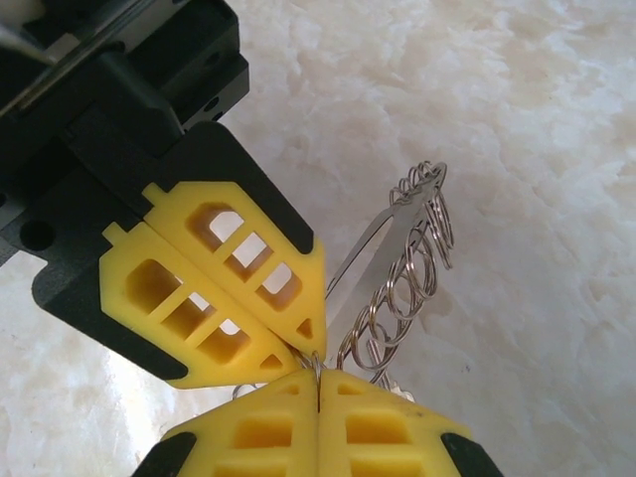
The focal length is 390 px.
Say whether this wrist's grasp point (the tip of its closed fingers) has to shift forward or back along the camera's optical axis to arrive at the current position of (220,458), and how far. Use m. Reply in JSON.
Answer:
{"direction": "back", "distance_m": 0.034}

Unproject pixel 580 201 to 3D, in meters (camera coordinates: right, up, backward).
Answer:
(0.186, 0.029, -0.274)

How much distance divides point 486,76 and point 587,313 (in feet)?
0.675

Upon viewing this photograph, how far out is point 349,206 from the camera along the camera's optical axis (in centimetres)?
28.0

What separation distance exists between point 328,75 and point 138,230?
29.3 cm

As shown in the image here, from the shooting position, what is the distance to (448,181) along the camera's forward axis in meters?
0.285

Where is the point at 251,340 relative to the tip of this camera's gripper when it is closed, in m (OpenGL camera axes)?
(-0.018, 0.010, -0.008)

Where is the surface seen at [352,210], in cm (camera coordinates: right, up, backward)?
(2.4, 2.3, -27.9)

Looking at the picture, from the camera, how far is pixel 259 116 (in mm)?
319

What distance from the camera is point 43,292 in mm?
80

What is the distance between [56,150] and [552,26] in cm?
41.7

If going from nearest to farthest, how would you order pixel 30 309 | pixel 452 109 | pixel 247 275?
pixel 247 275, pixel 30 309, pixel 452 109

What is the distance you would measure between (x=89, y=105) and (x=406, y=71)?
310 mm

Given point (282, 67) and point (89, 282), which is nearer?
point (89, 282)

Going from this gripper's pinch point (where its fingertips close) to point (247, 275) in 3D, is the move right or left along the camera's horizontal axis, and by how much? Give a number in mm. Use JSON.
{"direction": "left", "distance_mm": 18}

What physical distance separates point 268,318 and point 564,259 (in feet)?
0.770

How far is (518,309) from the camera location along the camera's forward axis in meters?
0.244

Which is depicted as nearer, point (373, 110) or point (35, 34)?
point (35, 34)

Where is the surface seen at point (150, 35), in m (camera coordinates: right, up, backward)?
(-0.043, 0.053, -0.099)

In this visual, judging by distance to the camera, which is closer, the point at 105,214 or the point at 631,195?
the point at 105,214

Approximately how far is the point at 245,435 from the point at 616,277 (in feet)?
0.894

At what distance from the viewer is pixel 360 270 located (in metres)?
0.258

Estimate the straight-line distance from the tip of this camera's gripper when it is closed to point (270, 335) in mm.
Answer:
20

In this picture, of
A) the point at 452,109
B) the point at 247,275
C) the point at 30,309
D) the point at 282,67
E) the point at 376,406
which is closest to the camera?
the point at 376,406

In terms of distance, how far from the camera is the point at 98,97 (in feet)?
0.247

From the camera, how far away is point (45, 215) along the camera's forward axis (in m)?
0.078

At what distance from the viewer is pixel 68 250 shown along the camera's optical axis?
0.081m
